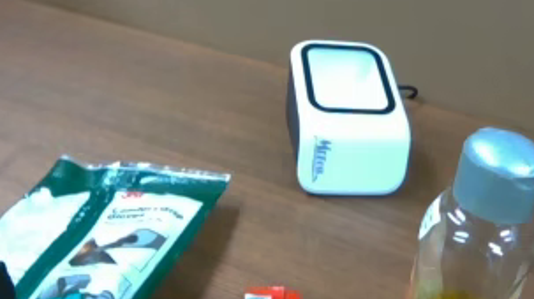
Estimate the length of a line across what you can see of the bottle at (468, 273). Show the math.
Actual span ≈ 3.9 cm
Edges: (417, 261), (521, 287)
Apparent span = √((521 - 417)² + (287 - 261)²) = 107 px
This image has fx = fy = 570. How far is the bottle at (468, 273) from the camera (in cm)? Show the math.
Depth = focal length × actual span / apparent span = 570 × 3.9 / 107 = 20.8 cm
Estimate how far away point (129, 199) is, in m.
0.380
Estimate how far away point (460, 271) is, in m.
0.209
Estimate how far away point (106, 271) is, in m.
0.302
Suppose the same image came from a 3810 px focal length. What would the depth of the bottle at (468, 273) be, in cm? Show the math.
Depth = focal length × actual span / apparent span = 3810 × 3.9 / 107 = 138.9 cm
